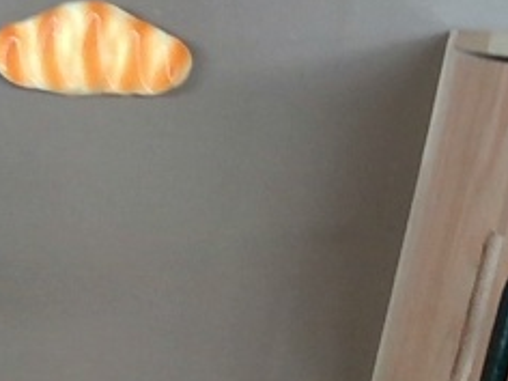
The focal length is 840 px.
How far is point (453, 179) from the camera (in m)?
0.536
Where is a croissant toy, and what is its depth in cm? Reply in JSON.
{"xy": [85, 46], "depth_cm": 54.9}
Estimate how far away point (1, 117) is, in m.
0.594
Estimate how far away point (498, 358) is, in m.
0.359
